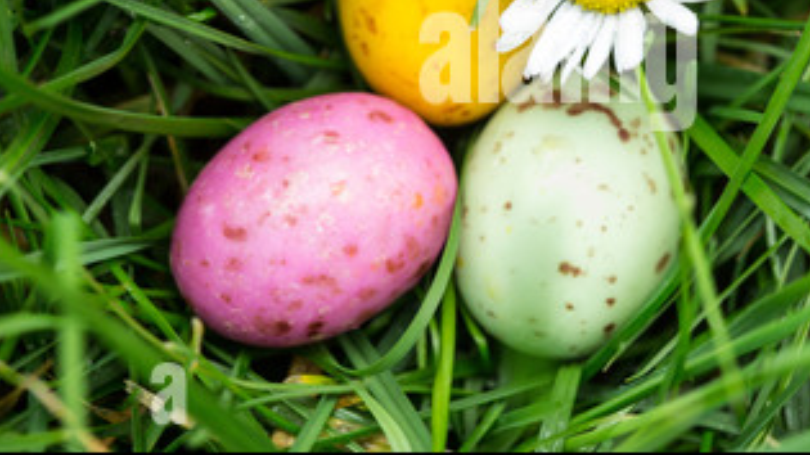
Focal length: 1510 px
the green speckled egg at (564, 222) camera distance ... 137 mm
distance from the green speckled egg at (564, 222) to the pink speckled egg at (315, 219) ... 22 mm
3D dist pixel (459, 80) to pixel (479, 245) ... 16 mm
the pink speckled egg at (315, 219) camera depth ... 134 mm
pixel (459, 80) distance to camera ... 144 mm
